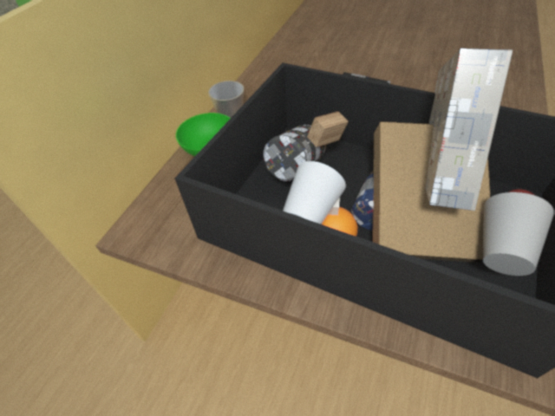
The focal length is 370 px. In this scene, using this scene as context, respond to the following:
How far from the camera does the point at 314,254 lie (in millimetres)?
566

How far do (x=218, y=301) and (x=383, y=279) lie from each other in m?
0.890

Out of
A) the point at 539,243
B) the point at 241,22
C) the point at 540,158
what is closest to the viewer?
the point at 539,243

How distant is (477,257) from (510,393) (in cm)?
19.4

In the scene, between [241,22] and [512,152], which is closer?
[512,152]

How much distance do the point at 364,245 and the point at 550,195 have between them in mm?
460

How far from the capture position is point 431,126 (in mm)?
629

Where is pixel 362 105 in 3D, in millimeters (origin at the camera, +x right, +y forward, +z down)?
(184, 793, -223)

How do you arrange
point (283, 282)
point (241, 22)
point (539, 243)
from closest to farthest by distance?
1. point (539, 243)
2. point (283, 282)
3. point (241, 22)

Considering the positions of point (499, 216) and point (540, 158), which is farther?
point (540, 158)

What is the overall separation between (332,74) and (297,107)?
133 millimetres

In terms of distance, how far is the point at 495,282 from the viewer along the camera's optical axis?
24.61 inches

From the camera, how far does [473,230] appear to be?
58.7 centimetres

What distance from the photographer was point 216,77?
122.2cm

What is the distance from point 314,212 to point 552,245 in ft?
1.349

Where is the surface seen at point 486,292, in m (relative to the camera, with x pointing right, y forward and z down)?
(0.255, 0.445, 0.103)

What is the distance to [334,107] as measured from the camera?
2.727 feet

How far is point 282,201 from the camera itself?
0.774 meters

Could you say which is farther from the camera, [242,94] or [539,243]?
[242,94]

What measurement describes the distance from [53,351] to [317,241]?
3.760ft

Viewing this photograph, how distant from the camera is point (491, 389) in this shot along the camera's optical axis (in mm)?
533

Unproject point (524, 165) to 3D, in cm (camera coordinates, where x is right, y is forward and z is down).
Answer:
(48.9, 72.3, -8.3)

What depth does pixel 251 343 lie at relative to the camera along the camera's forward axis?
3.939 ft
